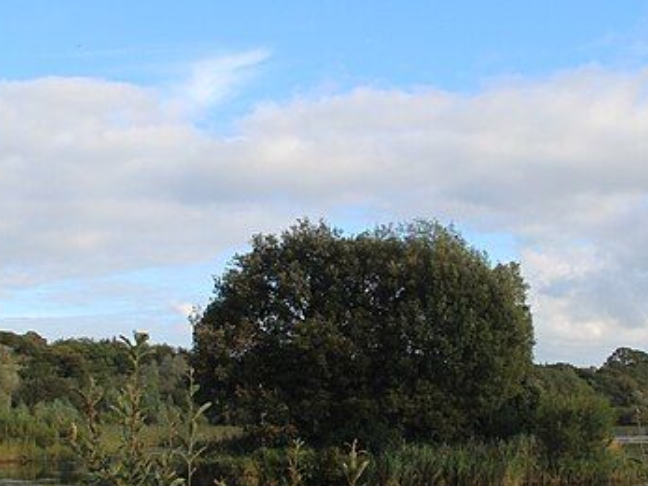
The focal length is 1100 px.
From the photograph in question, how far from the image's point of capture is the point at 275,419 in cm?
3108

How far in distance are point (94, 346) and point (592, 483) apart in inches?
1819

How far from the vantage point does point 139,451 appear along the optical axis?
4.30 metres

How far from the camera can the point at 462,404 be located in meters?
31.3

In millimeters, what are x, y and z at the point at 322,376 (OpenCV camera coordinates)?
(-52, 3867, 31465)

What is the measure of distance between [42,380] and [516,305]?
35.5 meters

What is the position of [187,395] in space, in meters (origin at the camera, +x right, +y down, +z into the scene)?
(-0.54, 0.61, 4.32)

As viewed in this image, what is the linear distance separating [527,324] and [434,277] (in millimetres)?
3926

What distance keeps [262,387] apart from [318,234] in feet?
17.0

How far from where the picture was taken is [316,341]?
3104 centimetres

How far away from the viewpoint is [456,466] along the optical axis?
27522 mm

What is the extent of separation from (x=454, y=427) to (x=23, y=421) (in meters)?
16.4

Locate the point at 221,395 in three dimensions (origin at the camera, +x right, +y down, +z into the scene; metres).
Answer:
(-3.03, 4.51, 32.16)

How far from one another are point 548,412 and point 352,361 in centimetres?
571

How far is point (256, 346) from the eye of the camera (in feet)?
106

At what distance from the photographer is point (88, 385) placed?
4551mm

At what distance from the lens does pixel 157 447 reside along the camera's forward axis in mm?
4574

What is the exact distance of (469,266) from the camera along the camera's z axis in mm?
32153
